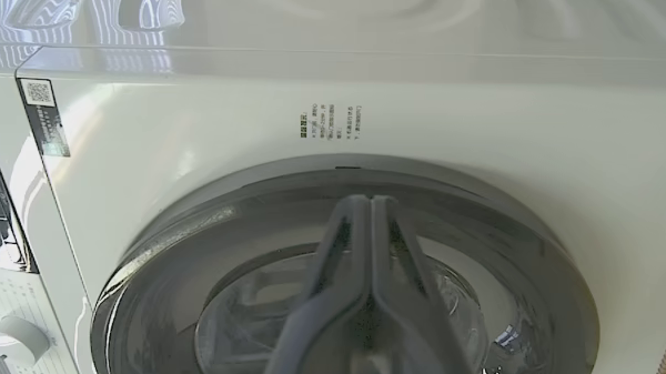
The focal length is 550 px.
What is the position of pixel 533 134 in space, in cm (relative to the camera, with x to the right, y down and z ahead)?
(15.2, -4.0, 40.8)

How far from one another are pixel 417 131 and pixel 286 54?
0.371 feet

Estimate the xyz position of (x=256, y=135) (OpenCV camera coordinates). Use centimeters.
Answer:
(-5.6, -3.9, 41.1)

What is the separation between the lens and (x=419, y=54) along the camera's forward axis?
0.403 metres

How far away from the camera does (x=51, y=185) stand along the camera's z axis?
43.3cm

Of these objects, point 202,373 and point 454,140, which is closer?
point 454,140

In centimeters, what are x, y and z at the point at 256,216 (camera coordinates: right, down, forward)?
(-5.3, 2.0, 39.7)

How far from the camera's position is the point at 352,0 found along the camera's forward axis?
17.57 inches

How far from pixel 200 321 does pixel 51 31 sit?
0.914 ft

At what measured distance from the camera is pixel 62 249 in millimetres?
473

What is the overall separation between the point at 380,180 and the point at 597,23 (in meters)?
0.241

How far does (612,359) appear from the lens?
580 mm

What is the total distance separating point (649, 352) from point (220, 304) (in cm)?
44.0

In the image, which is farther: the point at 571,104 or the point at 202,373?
the point at 202,373

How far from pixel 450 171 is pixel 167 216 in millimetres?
215

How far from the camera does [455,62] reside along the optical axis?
396 millimetres

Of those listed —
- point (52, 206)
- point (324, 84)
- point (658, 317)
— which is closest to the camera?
point (324, 84)

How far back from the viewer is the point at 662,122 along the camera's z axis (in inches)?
15.71

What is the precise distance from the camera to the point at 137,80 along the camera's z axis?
38.1 centimetres

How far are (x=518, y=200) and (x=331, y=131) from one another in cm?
16.9

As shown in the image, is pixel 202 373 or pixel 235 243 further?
pixel 202 373

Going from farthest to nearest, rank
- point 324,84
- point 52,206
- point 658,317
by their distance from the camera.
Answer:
1. point 658,317
2. point 52,206
3. point 324,84

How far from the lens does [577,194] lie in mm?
444
